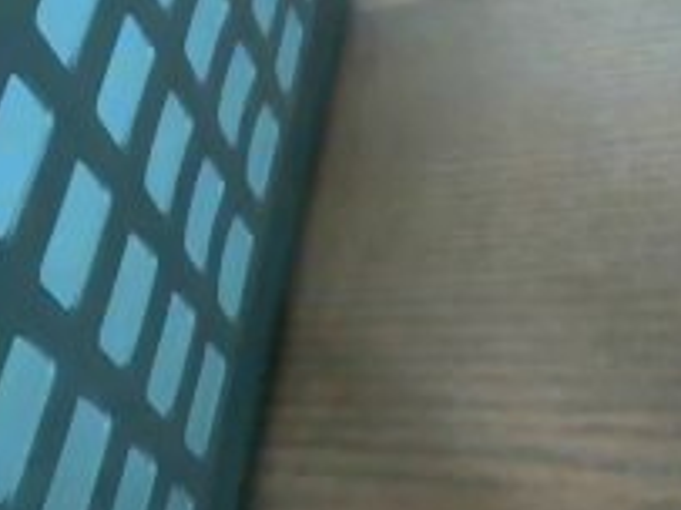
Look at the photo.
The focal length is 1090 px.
1. More than 9 inches between the camera and point [602, 142]?
Yes.
2. In the actual world, point [98, 327] is how far from point [75, 92]? (Unit: inches)
Around 1.6 inches.
3. What's the camera's distance to point [384, 427]? (Unit: inches)
Around 11.3 inches.
4. Point [431, 394] — depth? (Unit: inches)
Around 11.3 inches.
5. depth of point [115, 176]
(Unit: inches)
Around 8.1 inches.
6. For this image, determine the depth of point [75, 92]. (Unit: inches)
Around 7.6 inches.
